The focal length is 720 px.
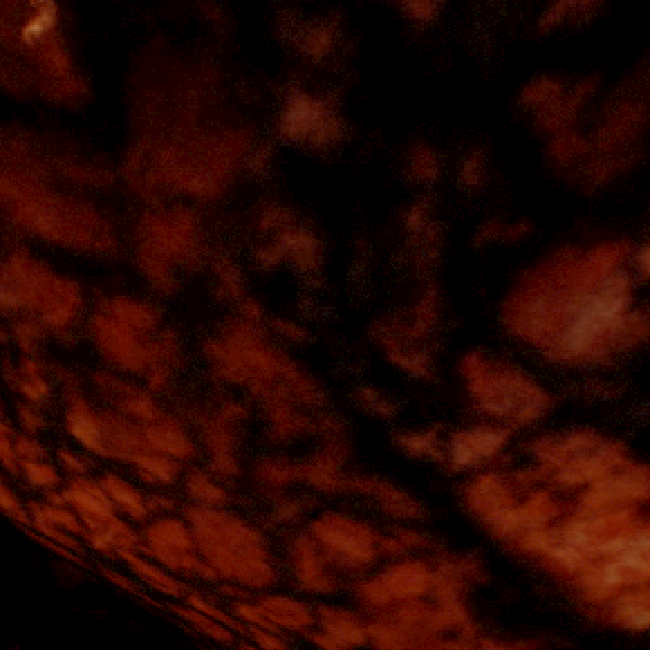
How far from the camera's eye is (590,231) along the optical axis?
232 centimetres

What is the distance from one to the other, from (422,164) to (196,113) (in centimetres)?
66

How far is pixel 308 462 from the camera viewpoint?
8.54ft

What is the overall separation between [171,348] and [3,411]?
48.8 inches

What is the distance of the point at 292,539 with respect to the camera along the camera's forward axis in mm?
2771

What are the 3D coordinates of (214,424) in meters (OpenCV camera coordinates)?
(-0.40, 0.37, 2.54)

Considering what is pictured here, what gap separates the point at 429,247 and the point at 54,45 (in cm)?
122

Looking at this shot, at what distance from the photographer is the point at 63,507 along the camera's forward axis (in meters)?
3.55

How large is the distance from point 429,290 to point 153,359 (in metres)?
0.93

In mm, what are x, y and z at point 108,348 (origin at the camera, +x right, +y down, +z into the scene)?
(-765, 88, 2456)

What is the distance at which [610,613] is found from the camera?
9.47ft

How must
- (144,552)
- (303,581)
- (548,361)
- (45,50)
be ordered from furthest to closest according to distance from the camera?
(144,552) > (303,581) > (548,361) > (45,50)

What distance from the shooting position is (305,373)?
2.44m

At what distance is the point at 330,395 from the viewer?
2.48 m

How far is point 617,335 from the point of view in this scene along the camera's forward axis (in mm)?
2408

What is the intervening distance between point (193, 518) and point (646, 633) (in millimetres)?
1867

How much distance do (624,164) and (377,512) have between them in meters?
1.35

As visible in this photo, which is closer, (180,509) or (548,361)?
(548,361)

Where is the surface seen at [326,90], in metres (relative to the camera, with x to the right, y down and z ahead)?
(-0.02, -0.63, 2.16)

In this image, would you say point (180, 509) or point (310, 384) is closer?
point (310, 384)

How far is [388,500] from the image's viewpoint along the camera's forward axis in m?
2.67

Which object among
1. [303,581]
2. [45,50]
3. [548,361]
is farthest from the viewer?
[303,581]

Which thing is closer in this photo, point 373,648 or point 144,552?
point 373,648
